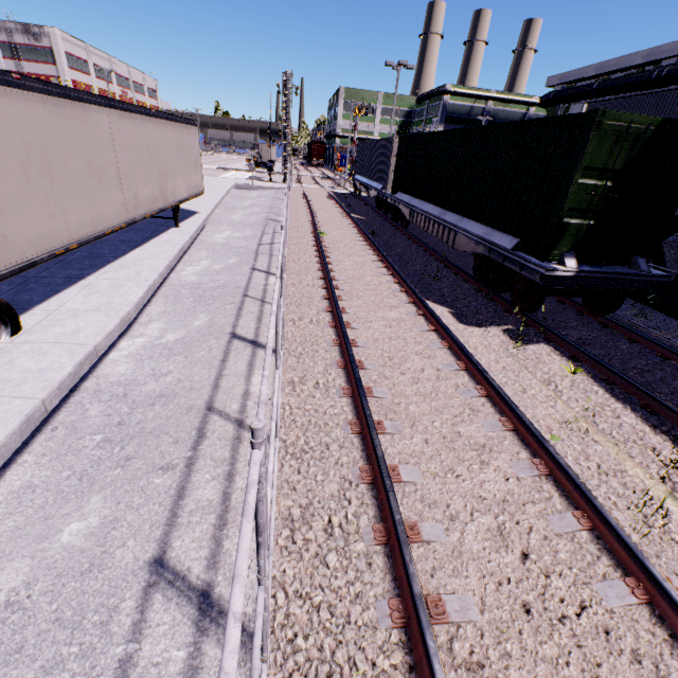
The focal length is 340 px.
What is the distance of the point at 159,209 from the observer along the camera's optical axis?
428 inches

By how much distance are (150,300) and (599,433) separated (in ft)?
30.5

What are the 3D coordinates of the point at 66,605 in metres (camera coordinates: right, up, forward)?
(-2.09, -2.04, 2.60)

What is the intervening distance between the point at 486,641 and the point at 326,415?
2647 mm

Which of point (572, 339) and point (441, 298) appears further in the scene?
point (441, 298)

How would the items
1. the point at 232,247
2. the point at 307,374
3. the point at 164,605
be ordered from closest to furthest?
the point at 164,605 < the point at 307,374 < the point at 232,247

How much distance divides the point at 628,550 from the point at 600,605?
0.62m

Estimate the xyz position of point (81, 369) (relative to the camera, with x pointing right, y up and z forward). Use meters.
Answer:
(-3.90, -0.46, 5.12)

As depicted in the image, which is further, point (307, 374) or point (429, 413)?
point (307, 374)

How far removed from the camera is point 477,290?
9422 mm

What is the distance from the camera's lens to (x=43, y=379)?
183 inches

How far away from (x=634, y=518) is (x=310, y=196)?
26393mm

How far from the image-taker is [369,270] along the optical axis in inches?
409

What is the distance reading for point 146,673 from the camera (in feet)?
7.57

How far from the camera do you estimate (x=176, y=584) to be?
9.13 ft

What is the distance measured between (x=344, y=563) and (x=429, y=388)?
2948mm

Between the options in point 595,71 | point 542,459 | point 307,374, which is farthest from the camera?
point 595,71

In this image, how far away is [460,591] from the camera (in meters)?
2.77

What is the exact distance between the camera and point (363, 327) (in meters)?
6.88

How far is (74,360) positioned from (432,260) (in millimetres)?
10603

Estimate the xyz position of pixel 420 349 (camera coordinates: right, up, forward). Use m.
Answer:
(1.51, -0.19, 6.32)

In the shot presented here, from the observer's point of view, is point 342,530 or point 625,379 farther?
point 625,379

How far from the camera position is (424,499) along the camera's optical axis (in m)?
3.50
